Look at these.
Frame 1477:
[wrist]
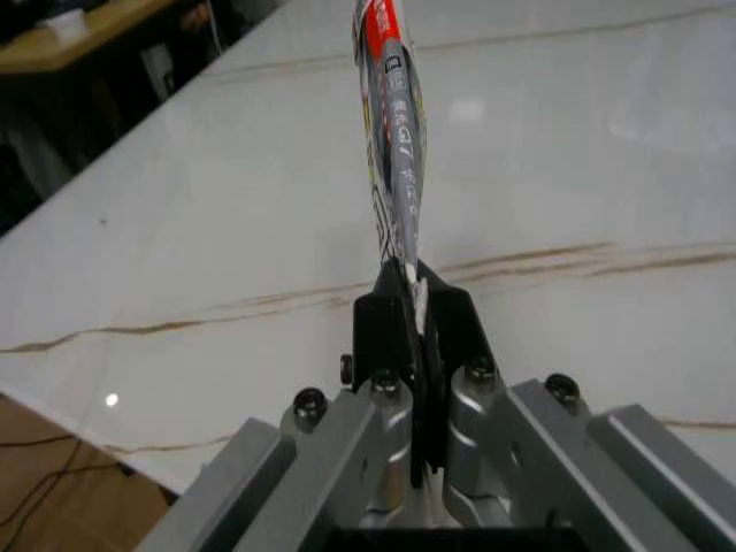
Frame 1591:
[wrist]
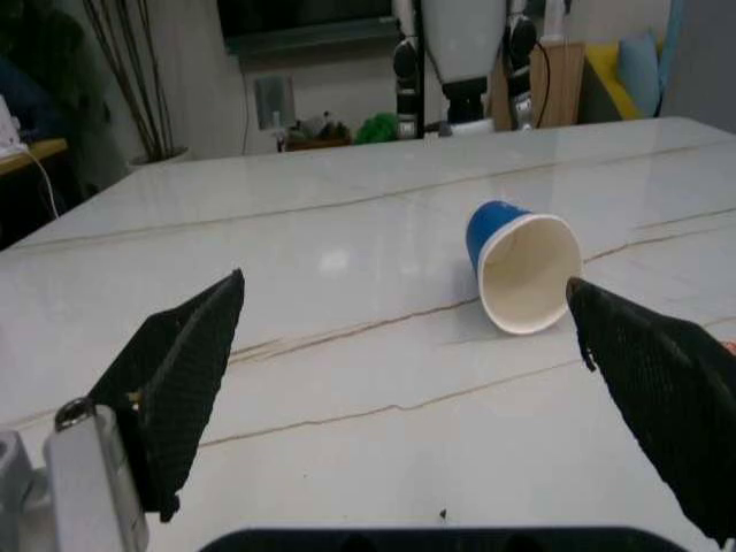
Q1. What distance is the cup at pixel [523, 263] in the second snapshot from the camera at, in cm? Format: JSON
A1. {"result_cm": 35.7}

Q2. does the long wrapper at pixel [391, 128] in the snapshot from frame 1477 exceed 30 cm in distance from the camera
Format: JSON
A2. {"result": false}

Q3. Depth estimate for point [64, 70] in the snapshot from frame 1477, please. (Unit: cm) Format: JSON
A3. {"result_cm": 106.6}

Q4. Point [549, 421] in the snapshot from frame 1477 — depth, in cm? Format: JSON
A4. {"result_cm": 7.3}

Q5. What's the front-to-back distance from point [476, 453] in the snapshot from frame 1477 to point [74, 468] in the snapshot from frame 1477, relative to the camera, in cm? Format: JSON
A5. {"result_cm": 107.5}

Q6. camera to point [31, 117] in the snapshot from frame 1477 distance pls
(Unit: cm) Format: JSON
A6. {"result_cm": 160.0}

